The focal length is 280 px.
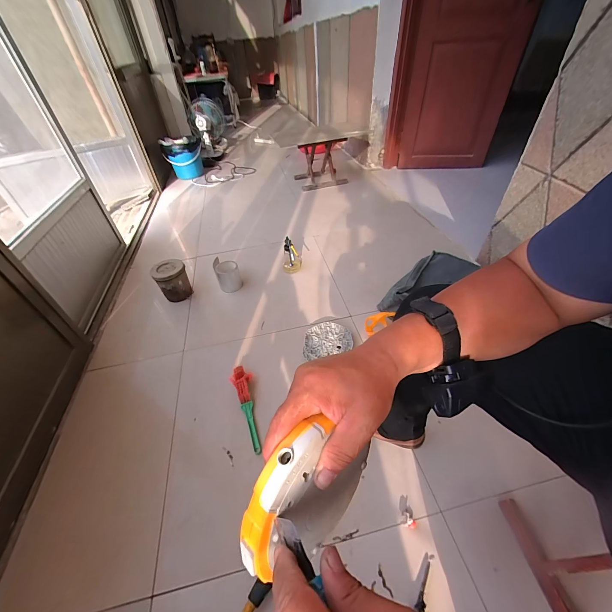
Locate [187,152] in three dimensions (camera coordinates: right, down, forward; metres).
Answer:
(-0.834, -1.083, 1.979)

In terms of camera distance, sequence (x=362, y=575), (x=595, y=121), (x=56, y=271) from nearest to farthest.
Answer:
1. (x=362, y=575)
2. (x=595, y=121)
3. (x=56, y=271)

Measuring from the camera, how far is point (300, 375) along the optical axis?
0.249 metres

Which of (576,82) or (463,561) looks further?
(576,82)

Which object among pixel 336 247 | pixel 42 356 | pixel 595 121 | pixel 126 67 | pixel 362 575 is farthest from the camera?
pixel 126 67

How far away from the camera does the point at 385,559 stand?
21.81 inches

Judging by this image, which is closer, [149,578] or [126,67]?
[149,578]

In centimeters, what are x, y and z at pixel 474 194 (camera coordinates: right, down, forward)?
(86.9, -57.5, 144.7)

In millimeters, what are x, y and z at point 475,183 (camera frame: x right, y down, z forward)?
(894, -649, 1481)

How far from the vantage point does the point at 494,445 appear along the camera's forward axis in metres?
0.655

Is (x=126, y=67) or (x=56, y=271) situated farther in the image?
(x=126, y=67)

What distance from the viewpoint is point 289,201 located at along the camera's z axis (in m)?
1.816

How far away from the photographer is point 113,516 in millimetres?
649

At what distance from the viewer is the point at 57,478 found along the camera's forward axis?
2.287 ft

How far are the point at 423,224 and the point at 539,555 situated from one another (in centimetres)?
124.4

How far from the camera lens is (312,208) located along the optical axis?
60.46 inches

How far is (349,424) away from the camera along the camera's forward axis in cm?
22.9

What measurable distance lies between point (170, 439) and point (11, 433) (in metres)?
0.335

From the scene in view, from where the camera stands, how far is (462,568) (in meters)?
0.547

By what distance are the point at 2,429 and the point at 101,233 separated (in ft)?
3.060

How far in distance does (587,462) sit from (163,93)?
298.7 cm

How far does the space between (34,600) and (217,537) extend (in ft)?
1.128

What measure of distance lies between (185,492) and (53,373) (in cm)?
51.8
